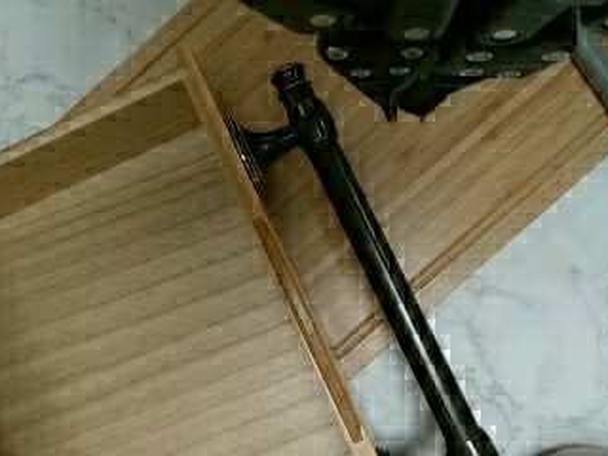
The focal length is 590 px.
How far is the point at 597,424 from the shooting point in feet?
1.38

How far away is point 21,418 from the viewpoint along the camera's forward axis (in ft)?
1.38

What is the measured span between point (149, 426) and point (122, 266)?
0.380ft

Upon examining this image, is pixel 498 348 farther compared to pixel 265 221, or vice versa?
pixel 498 348

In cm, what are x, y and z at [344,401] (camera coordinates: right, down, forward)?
(2.3, 9.9, 33.7)

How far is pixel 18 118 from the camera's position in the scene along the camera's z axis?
0.46 metres

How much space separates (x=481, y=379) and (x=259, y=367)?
160 millimetres

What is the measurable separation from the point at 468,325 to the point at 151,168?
26.0 cm

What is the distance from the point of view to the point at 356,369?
1.397ft

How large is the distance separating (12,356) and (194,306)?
14.0 centimetres

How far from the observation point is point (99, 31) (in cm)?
46.6

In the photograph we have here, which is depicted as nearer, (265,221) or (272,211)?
(265,221)

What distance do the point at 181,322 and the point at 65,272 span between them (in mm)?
95

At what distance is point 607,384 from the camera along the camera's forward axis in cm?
42.4

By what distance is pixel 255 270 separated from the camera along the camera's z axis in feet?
1.39

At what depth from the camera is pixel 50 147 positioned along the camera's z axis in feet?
1.19

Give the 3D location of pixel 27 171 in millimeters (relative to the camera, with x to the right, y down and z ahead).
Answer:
(-182, -37, 381)

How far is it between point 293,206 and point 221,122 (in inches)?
4.10

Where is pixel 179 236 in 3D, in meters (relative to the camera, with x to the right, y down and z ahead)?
(-0.091, 0.006, 0.428)

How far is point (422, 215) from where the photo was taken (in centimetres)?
42.8
